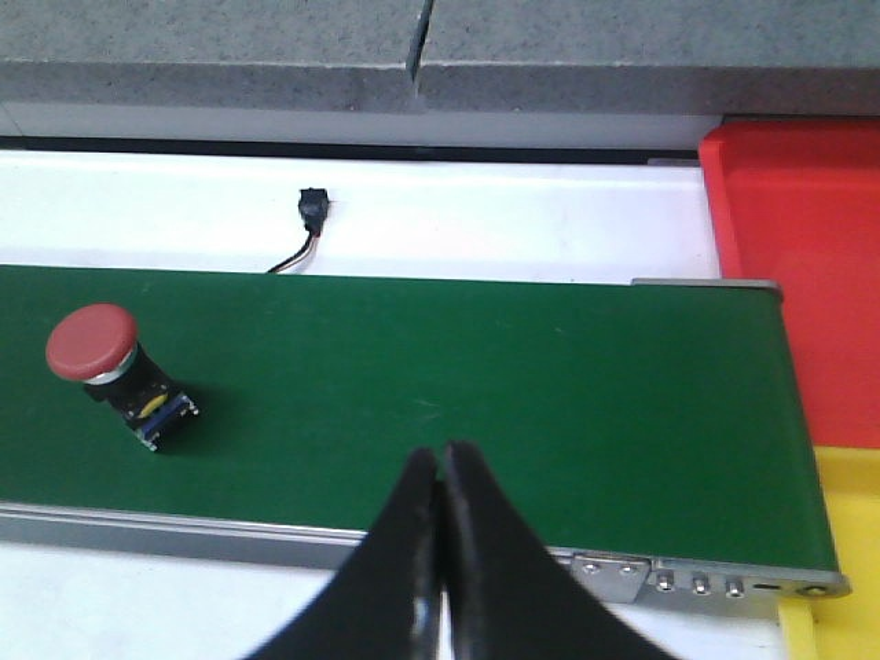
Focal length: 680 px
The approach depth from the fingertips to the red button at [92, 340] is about 0.172 m.
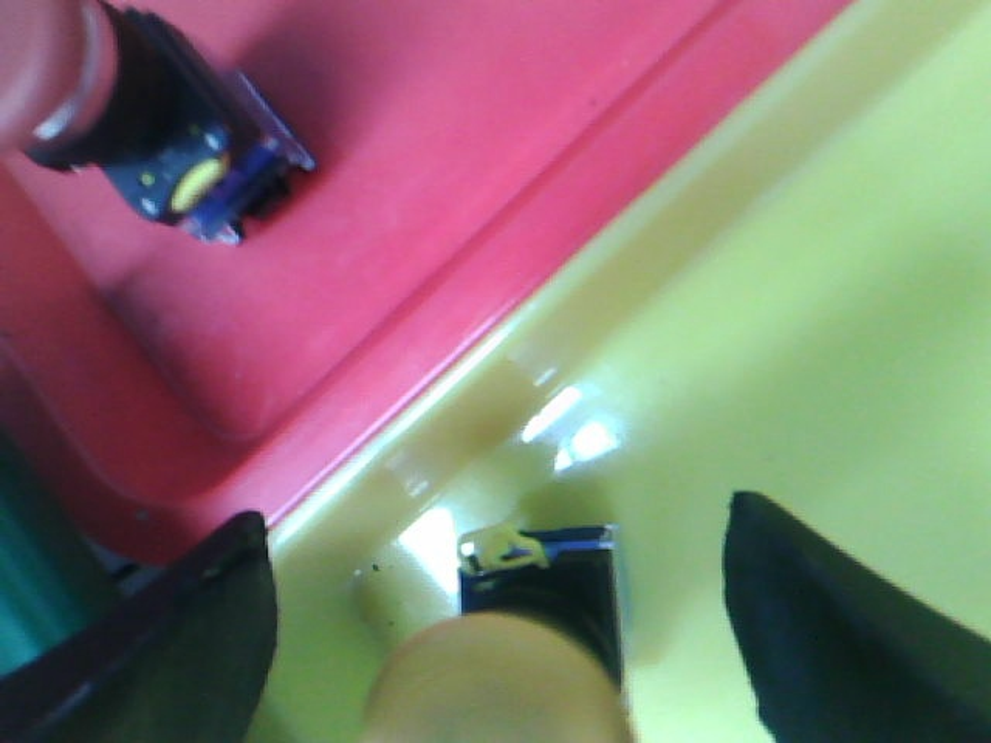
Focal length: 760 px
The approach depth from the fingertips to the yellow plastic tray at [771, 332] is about 0.060 m.
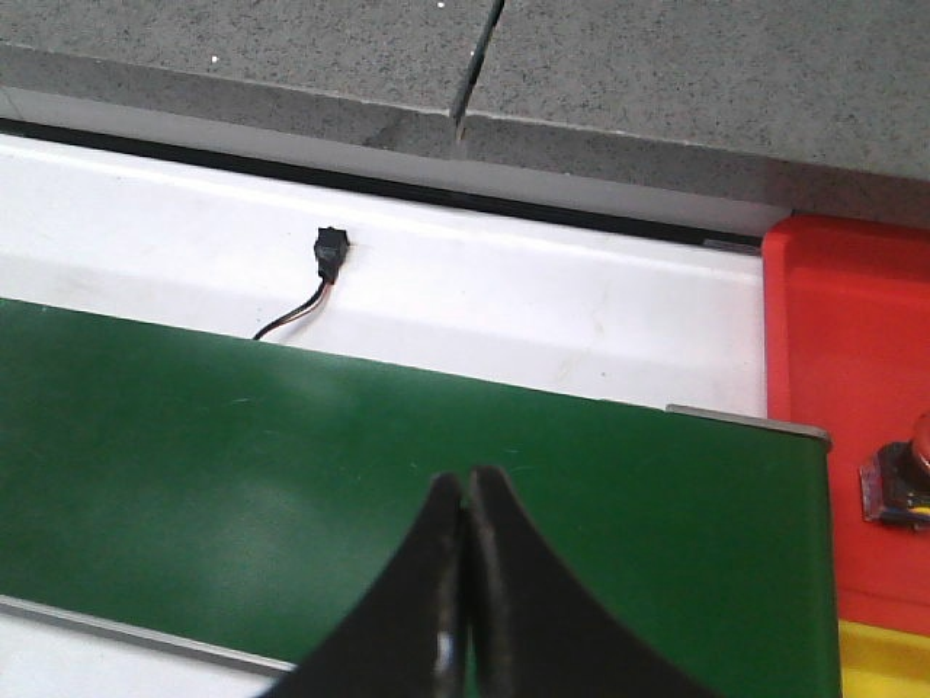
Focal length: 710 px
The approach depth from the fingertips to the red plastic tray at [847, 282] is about 0.364 m.
